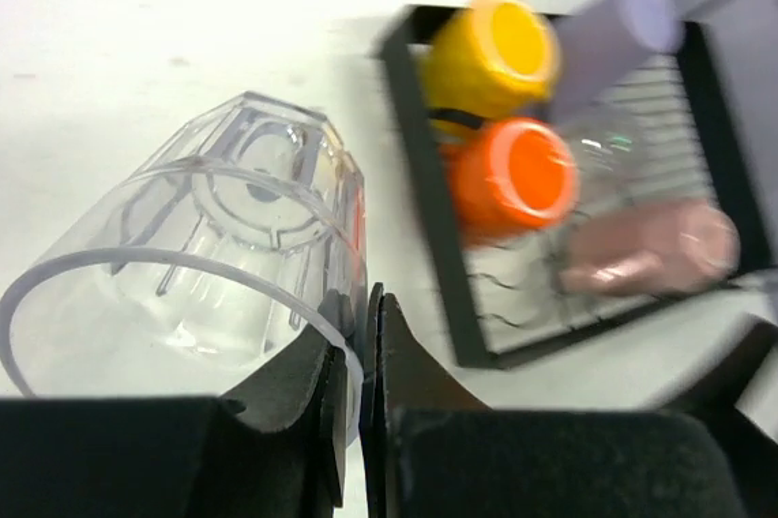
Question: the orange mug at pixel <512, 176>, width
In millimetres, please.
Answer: 92 millimetres

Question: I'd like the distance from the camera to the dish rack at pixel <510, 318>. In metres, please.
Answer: 0.472 metres

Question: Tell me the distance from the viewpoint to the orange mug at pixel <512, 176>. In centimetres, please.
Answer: 36.6 centimetres

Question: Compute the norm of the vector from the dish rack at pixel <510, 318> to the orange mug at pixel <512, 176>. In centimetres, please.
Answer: 15.6 centimetres

